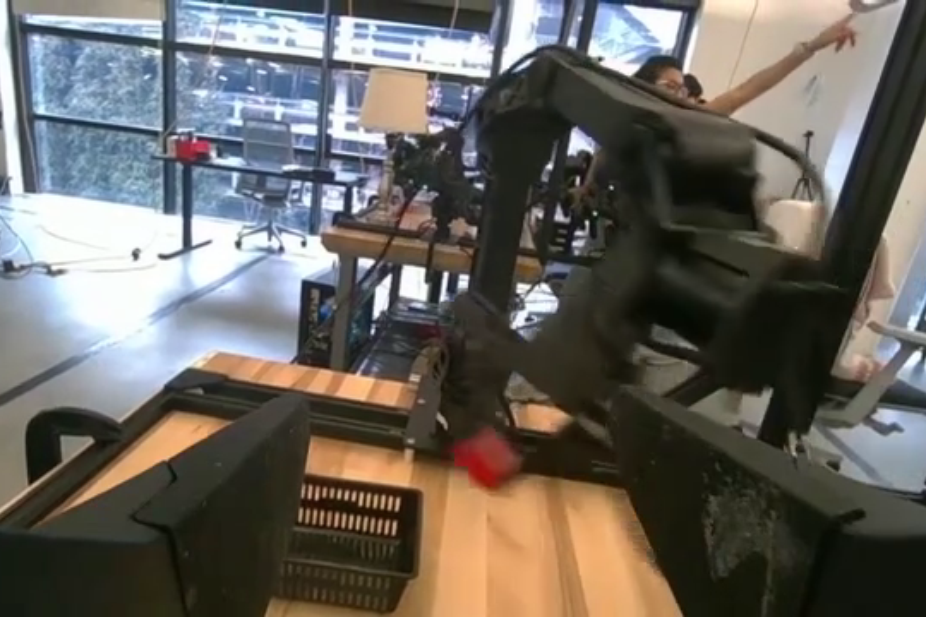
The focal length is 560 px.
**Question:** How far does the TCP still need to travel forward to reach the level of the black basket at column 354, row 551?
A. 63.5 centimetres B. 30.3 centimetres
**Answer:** B.

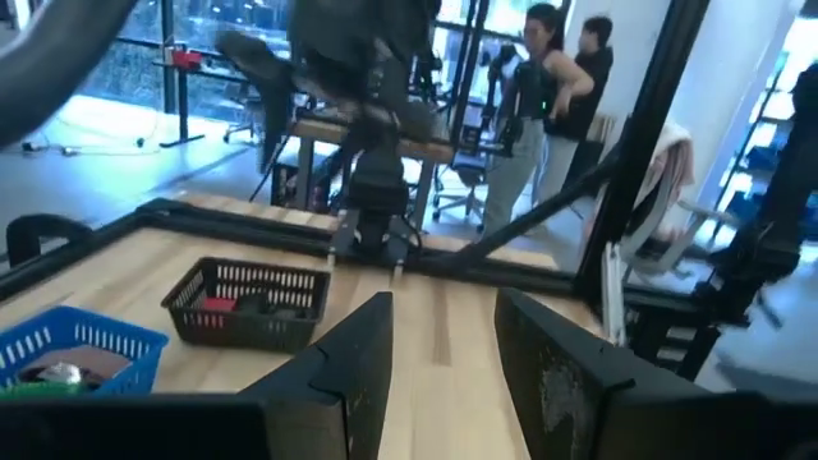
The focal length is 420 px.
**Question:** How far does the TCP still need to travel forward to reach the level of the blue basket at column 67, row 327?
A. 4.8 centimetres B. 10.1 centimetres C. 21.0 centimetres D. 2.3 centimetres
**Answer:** C.

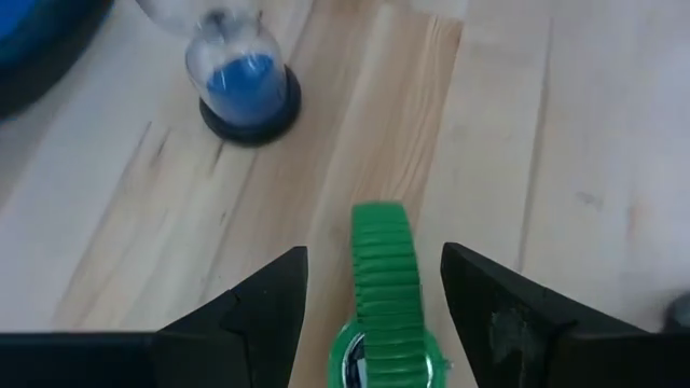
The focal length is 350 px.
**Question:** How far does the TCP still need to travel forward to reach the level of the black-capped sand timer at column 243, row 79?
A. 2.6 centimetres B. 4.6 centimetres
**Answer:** B.

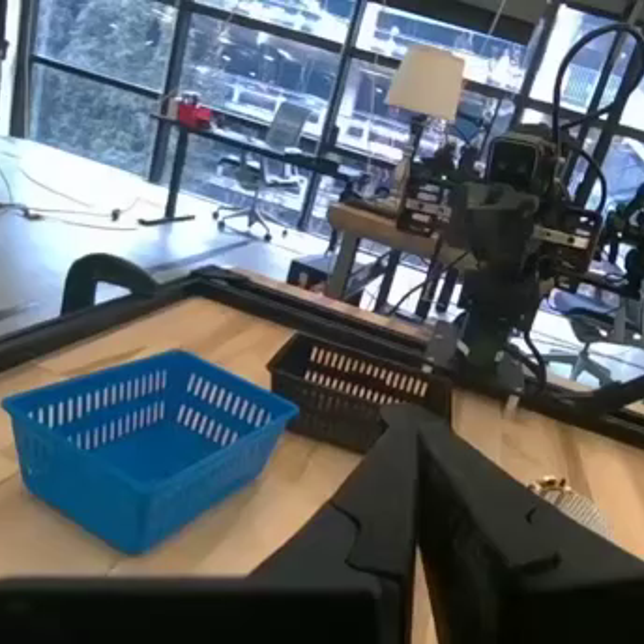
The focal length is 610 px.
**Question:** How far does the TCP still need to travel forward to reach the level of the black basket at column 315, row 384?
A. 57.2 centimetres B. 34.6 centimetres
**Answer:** B.

